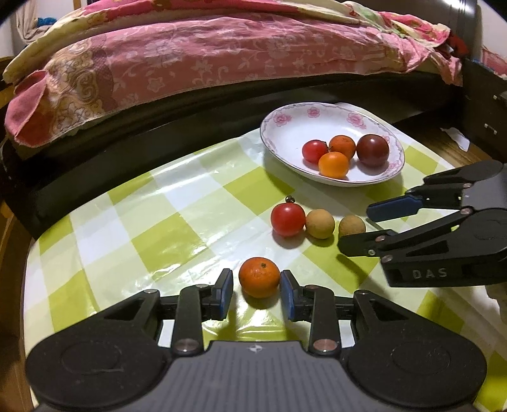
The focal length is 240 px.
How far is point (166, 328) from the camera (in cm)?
14.7
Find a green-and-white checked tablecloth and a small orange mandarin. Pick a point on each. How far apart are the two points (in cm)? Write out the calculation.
Green-and-white checked tablecloth: at (152, 222), depth: about 21.7 cm
Small orange mandarin: at (259, 276), depth: about 14.3 cm
Gap in the image plane: about 10.8 cm
Depth gap = 21.7 - 14.3 = 7.4 cm
Distance = sqrt(gap in the image plane^2 + depth gap^2) = sqrt(10.8^2 + 7.4^2) = 13.1 cm
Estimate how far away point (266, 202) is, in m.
0.24
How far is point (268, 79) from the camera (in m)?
0.30
